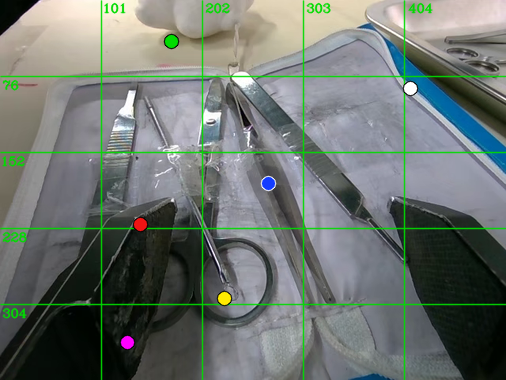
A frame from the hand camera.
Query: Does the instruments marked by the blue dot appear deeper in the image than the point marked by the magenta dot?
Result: Yes.
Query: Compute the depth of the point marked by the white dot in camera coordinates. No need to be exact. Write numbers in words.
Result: Fourteen centimetres.
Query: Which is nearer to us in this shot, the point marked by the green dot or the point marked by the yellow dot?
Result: The point marked by the yellow dot.
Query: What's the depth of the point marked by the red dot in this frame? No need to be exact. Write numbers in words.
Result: Seven centimetres.
